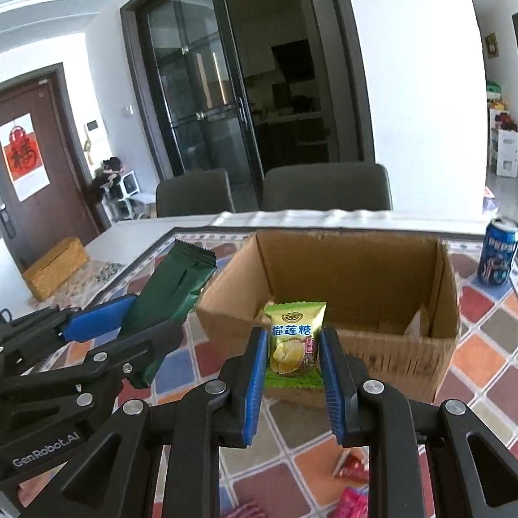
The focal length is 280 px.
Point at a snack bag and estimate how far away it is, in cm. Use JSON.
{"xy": [295, 326], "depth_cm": 11.6}
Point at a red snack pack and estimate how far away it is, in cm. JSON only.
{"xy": [352, 466], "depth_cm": 20.9}
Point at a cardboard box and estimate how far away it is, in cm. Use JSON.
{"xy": [372, 278], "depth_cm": 32.5}
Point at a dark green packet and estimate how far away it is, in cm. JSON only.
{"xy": [170, 292], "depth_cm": 14.4}
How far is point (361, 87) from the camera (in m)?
1.10
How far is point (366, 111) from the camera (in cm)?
115.9
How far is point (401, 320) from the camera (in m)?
0.34
